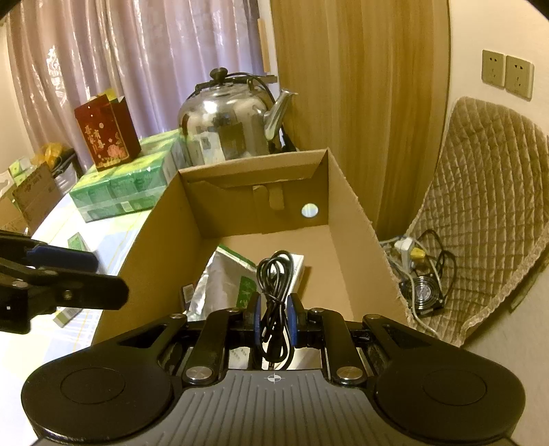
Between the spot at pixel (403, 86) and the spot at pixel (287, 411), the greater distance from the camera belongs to the spot at pixel (403, 86).
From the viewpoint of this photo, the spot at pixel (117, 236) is 0.45 meters away.
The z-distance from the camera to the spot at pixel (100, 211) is 0.49 meters.
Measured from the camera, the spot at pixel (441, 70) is 0.49 meters away.
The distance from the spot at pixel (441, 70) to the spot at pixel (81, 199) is 0.99 meters.
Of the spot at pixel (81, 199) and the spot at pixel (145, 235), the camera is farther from the spot at pixel (81, 199).
